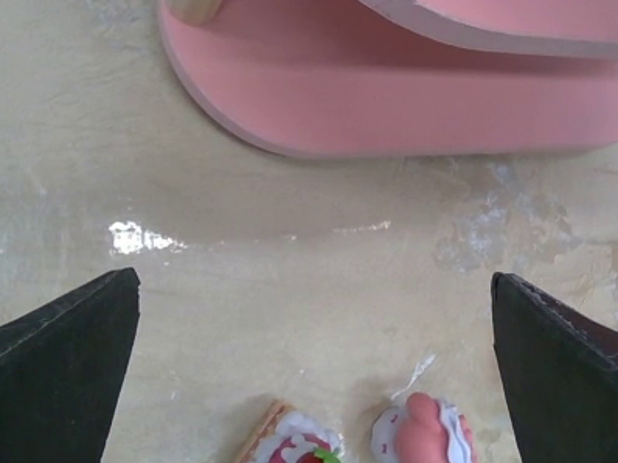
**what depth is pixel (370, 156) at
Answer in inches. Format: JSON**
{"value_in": 14.4}

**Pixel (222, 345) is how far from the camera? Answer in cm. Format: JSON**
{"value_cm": 34.1}

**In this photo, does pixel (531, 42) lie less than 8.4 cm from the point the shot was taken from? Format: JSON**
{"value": false}

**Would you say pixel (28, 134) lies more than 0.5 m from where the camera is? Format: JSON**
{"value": false}

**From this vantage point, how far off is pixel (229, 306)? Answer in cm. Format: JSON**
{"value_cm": 34.6}

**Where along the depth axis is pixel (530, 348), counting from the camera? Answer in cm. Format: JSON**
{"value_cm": 11.7}

